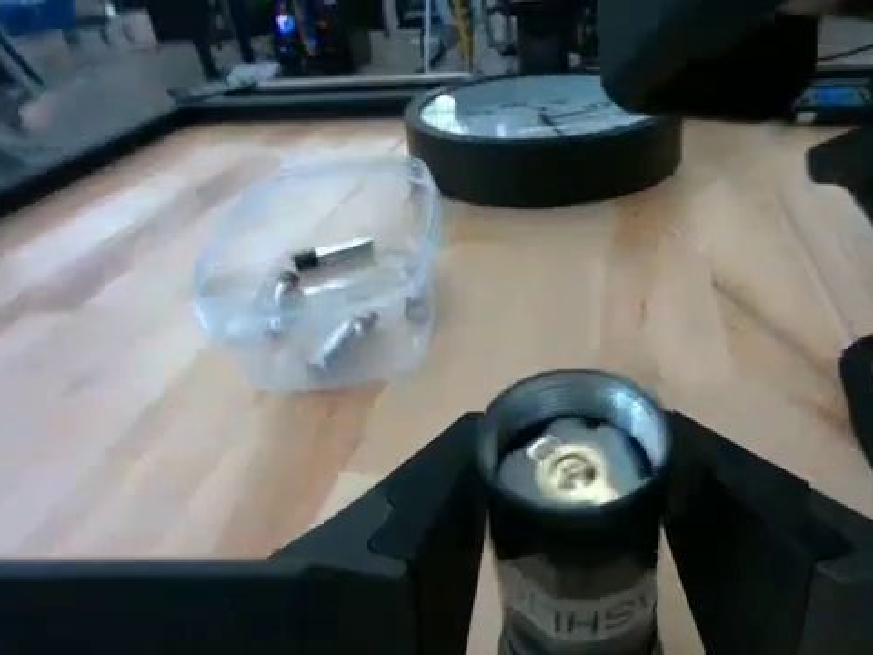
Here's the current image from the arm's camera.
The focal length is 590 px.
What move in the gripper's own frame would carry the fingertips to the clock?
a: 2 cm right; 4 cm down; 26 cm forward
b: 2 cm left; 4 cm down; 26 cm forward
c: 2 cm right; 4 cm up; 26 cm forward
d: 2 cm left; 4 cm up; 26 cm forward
d
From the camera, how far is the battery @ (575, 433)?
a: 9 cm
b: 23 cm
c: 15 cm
a
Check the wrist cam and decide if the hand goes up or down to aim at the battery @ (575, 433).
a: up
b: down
a
